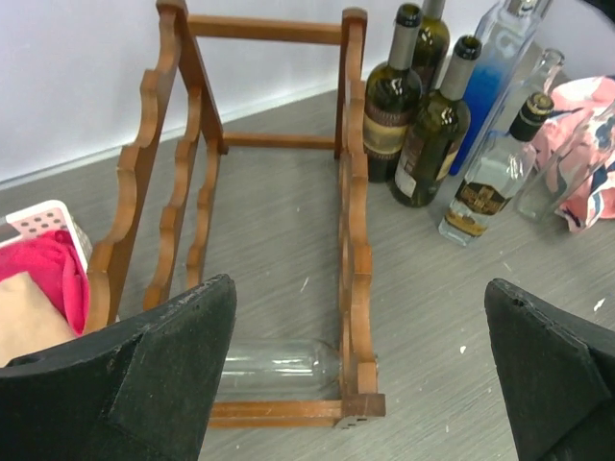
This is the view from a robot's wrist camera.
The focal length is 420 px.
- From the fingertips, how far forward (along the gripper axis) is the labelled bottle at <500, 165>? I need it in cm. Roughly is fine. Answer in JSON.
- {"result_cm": 29}
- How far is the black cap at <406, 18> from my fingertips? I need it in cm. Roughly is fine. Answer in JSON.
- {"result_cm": 39}
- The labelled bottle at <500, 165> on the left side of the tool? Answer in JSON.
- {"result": false}
